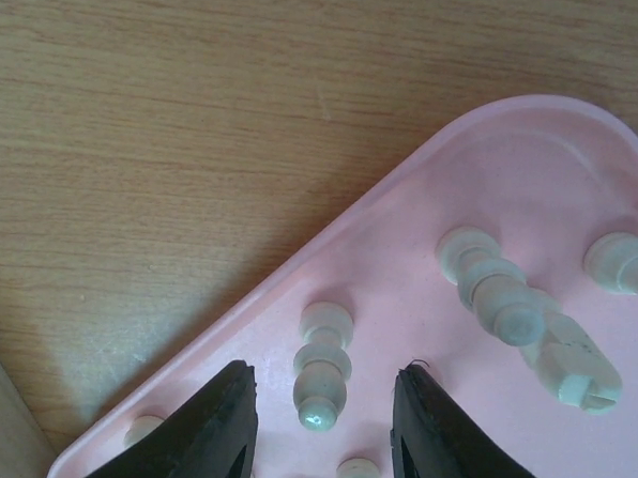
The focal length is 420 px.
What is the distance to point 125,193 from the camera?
0.403ft

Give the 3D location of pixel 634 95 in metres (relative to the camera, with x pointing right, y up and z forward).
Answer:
(0.082, 0.037, 0.107)

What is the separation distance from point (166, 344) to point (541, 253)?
0.120m

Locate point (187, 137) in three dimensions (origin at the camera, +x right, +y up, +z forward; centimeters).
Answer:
(-3.6, 2.8, 11.7)

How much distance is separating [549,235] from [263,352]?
92 mm

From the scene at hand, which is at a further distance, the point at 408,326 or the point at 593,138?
the point at 408,326

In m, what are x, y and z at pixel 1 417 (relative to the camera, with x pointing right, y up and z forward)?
(-0.106, -0.060, 0.140)

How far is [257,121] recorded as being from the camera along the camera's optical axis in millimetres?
114

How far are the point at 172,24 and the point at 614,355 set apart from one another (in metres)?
0.160

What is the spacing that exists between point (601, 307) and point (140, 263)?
140 mm

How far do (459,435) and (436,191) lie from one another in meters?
0.069

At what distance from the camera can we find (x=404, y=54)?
0.107 metres

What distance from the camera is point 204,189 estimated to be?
121 mm

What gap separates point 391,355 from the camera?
0.434ft

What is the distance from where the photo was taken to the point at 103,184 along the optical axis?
122 millimetres

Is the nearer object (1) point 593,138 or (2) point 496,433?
(1) point 593,138

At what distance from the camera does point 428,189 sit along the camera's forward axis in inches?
4.51

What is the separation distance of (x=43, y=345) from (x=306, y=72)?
125mm

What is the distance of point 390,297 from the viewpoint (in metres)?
0.126

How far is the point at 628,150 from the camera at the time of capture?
0.322 ft
